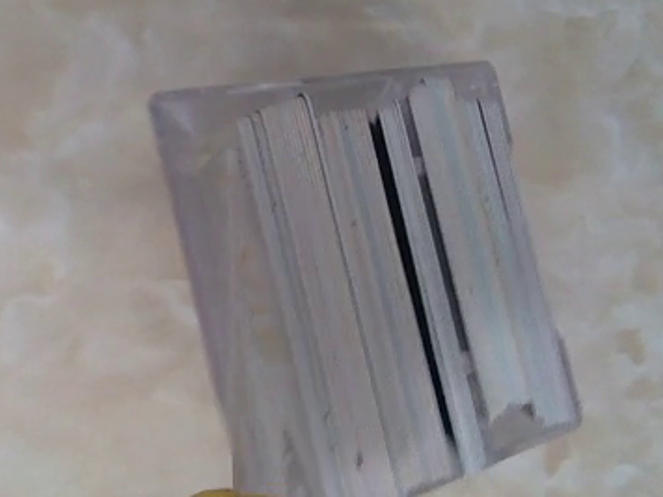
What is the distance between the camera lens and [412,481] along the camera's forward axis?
0.560 feet

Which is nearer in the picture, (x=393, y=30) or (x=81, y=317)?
(x=81, y=317)

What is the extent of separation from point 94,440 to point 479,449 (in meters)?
0.106

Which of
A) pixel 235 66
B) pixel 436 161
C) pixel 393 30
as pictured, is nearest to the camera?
pixel 436 161

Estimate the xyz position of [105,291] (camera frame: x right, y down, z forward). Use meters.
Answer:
(-0.066, 0.013, 0.209)

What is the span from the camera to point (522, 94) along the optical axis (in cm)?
27.0

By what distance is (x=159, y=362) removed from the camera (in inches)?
8.35

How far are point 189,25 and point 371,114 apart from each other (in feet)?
0.276

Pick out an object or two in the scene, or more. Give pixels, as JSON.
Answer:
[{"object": "clear rack", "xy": [377, 295]}]

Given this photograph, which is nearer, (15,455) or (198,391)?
(15,455)

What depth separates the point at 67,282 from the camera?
0.673 feet

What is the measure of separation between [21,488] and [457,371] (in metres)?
0.123

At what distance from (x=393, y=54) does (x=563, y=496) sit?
0.523ft

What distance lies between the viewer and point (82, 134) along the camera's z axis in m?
0.211

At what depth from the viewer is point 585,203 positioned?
10.77 inches

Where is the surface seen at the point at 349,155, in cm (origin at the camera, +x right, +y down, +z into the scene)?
(0.4, -2.2, 17.3)

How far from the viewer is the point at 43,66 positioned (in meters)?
0.210

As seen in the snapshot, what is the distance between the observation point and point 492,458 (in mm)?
181
